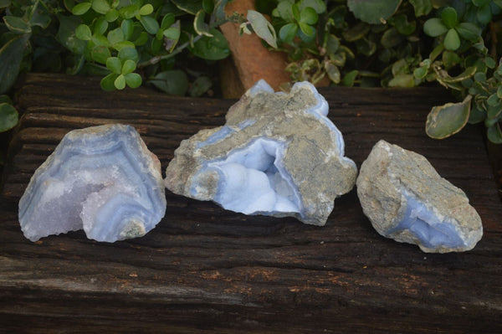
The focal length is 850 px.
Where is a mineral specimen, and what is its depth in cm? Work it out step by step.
Location: (267, 157)
Opposite edges: (166, 169), (342, 151)
Span in pixels = √((342 - 166)² + (169 - 151)²) = 177 px
True span ≈ 12.4 cm
Depth = focal length · true span / span in pixels = 850 · 12.4 / 177 = 59.5 cm
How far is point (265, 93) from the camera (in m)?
0.627
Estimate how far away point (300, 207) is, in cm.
58.9
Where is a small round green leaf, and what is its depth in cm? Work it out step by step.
Location: (448, 119)
Opposite edges: (427, 133), (470, 104)
Span in pixels = √((470 - 427)² + (133 - 104)²) = 52 px
True span ≈ 4.0 cm
Depth = focal length · true span / span in pixels = 850 · 4.0 / 52 = 65.4 cm
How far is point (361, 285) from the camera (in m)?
0.589
